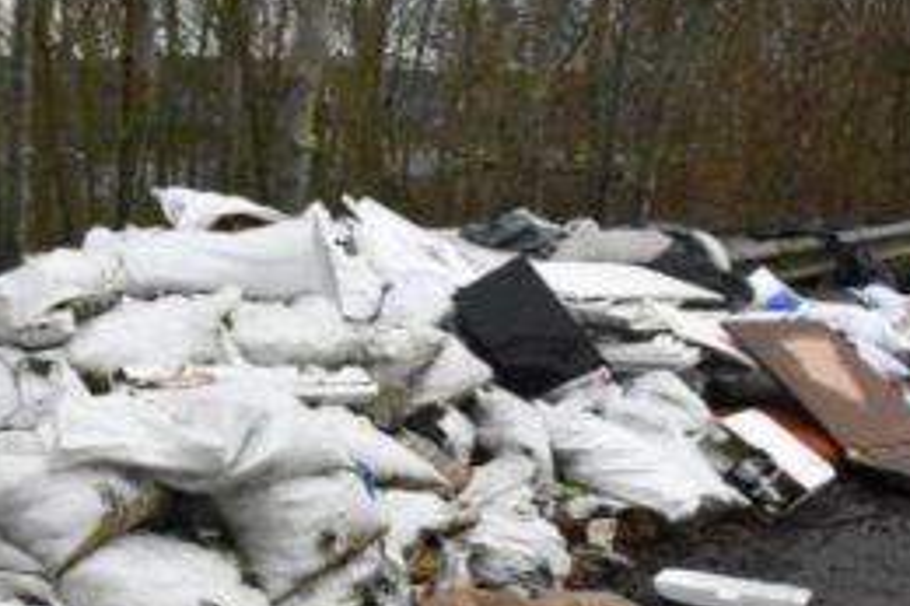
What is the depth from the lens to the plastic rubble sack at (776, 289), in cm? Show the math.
Opposite edges: (749, 272), (798, 312)
Physical span across the line of sight ≈ 34.1 cm
Span in the image = √((798 - 749)² + (312 - 272)²) = 63 px
Focal length ≈ 1340 px
Distance = focal length · physical span / span in the image = 1340 · 34.1 / 63 = 725.3 cm
